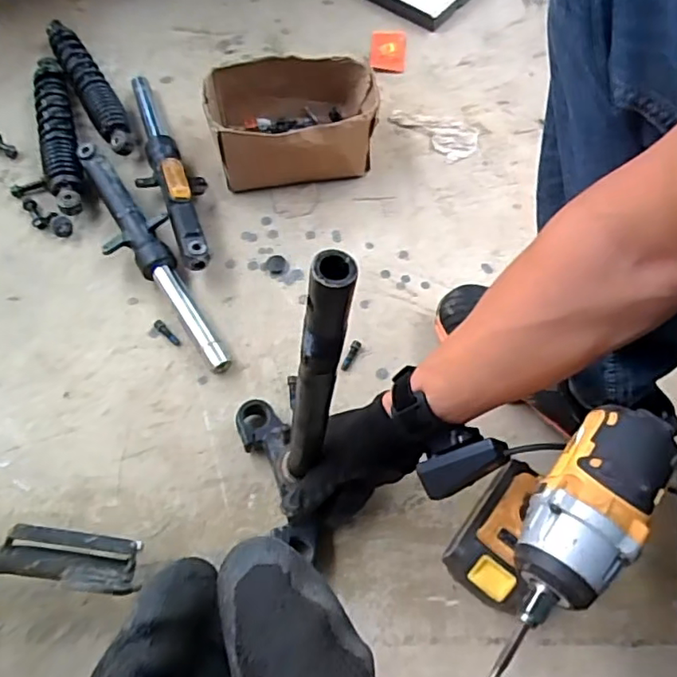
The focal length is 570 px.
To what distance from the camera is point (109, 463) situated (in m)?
0.599

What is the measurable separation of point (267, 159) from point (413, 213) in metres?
0.200

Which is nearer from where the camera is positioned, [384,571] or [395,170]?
[384,571]

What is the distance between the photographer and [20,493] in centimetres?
58.8

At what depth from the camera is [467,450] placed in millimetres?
436

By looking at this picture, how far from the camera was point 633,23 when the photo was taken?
29.7cm

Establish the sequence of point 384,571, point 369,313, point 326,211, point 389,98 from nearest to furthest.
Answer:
point 384,571 → point 369,313 → point 326,211 → point 389,98

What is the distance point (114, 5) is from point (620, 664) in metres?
1.138

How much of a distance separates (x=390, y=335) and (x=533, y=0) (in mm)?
673

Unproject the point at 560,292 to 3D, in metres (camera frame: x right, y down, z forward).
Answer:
(0.135, -0.028, 0.346)

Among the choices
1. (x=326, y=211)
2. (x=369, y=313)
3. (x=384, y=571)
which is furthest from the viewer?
(x=326, y=211)

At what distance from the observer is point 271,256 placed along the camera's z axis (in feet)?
2.337

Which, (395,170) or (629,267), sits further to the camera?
(395,170)

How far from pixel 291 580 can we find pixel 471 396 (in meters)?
0.313

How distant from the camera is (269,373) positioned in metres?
0.645

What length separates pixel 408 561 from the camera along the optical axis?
1.821ft

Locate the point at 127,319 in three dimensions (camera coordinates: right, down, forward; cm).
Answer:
(-25.0, -2.2, 68.0)

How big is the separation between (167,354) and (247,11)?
2.037ft

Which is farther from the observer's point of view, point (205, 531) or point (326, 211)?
point (326, 211)

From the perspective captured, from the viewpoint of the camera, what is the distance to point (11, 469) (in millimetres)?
599

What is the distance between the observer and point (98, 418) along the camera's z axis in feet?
2.042

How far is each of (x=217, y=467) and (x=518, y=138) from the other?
1.966 ft

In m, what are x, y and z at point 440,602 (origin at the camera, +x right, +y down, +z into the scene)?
(0.096, 0.249, 0.542)
